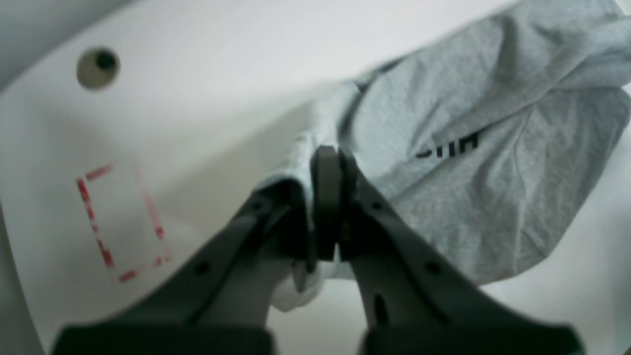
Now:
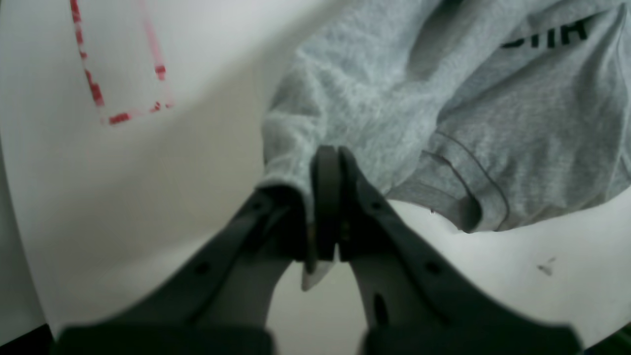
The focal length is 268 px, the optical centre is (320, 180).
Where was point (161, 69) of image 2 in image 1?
[160, 230]
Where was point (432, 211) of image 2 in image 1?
hidden
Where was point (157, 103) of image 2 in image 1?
[158, 258]
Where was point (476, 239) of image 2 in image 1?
hidden
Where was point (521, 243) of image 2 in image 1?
hidden
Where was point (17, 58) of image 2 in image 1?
[38, 235]
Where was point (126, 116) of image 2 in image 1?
[133, 273]
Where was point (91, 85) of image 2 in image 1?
[103, 251]
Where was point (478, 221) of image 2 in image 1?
hidden
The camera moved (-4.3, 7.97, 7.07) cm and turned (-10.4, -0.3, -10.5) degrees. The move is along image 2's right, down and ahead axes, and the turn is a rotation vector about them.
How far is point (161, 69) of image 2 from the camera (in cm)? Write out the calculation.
Same point in image 1: (160, 230)
Lens distortion: small
Corrected for the turn = (160, 230) rotated by (10.4, 0.3, 10.5) degrees = (161, 152)
Shift in y = 152 − 69 = 83 px
Pixels from centre = 152 − 180 = -28 px
Depth = (focal length × move down − pixels from centre × move ahead) / shift = (268 × 7.97 − (-28) × 7.07) / 83 = (2135.96 − (-197.96)) / 83 = 2333.92 / 83 = 28.1 cm
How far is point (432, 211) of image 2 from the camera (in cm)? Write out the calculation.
Same point in image 1: hidden, so can't triangulate
Depth ≈ 25.5 cm
